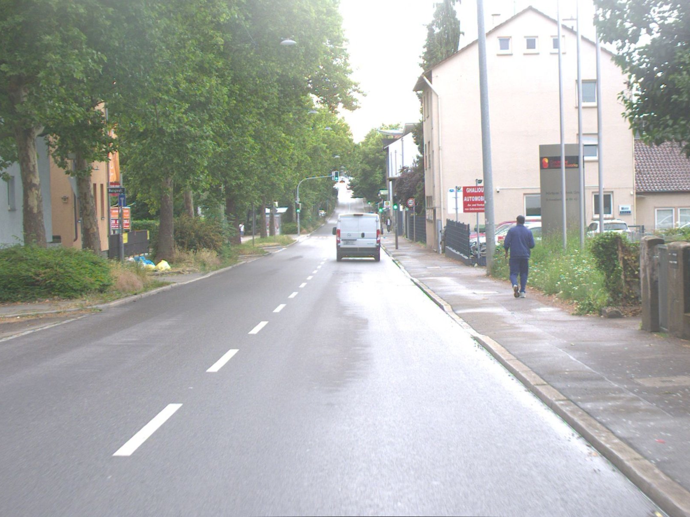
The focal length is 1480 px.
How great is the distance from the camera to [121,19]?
2933cm

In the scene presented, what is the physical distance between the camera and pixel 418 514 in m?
7.95

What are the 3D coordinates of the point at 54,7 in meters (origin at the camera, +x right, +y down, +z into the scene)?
(-5.49, -4.70, 27.95)

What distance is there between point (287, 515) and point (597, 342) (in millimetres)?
11665

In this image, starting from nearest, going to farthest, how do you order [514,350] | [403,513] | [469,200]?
1. [403,513]
2. [514,350]
3. [469,200]

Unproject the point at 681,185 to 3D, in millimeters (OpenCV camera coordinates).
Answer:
(18032, -3872, 78996)

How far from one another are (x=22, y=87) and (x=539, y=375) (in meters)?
22.1

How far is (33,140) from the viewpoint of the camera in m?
31.5

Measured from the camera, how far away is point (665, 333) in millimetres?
20682

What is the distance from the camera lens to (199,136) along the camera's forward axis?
47.6 metres

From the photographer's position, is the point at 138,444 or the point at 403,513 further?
the point at 138,444

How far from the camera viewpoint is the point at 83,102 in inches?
1265

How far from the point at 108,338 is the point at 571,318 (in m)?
7.90

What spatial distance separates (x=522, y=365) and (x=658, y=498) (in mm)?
7926

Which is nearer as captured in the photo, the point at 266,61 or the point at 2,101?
the point at 2,101

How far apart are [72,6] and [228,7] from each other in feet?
51.2

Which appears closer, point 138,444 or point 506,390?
point 138,444

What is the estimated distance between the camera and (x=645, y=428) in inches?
429

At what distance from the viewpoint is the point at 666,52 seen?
15798 mm

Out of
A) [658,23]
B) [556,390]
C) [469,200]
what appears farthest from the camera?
[469,200]

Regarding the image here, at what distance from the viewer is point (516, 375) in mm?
15441

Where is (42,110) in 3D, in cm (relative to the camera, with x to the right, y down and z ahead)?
(-583, -284, 2856)

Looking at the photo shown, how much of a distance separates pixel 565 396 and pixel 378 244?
178ft
